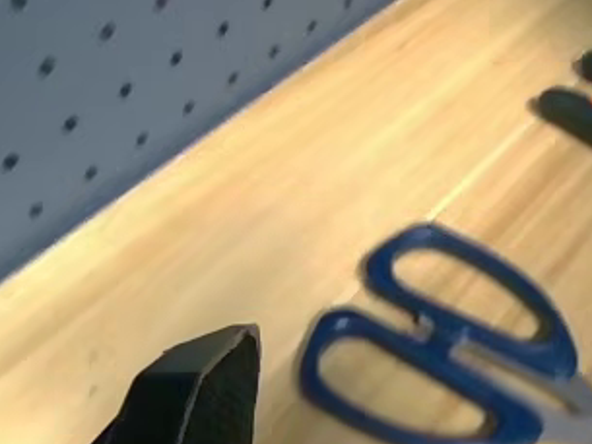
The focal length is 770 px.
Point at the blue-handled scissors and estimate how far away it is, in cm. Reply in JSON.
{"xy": [445, 336], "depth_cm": 25.8}
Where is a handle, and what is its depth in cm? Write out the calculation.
Position in the image: (513, 425)
Endpoints: (301, 352), (540, 436)
Size in pixels = √((540 − 301)² + (436 − 352)²) = 253 px
Real size ≈ 8.0 cm
Distance = focal length × real size / size in pixels = 770 × 8.0 / 253 = 24.3 cm
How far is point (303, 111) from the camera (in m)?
0.331
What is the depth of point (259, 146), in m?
0.318
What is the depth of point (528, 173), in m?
0.311
